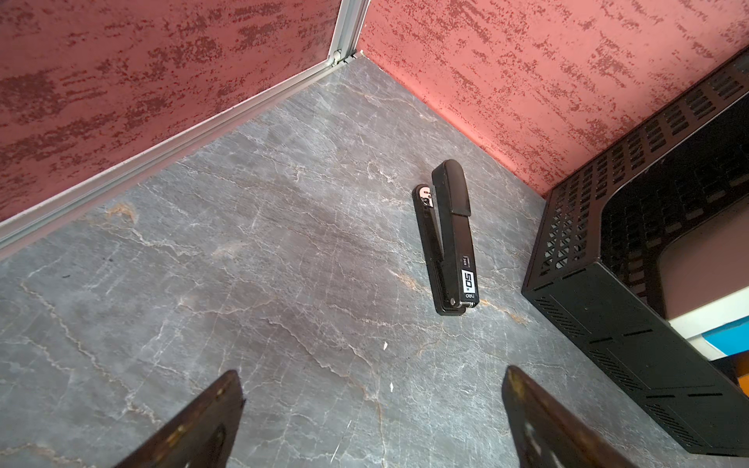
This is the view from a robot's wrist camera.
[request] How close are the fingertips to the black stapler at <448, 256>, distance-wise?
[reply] 181 millimetres
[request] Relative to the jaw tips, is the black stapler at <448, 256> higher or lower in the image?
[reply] higher
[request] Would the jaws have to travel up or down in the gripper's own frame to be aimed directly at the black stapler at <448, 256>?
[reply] down
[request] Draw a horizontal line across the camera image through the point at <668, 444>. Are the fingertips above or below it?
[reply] above
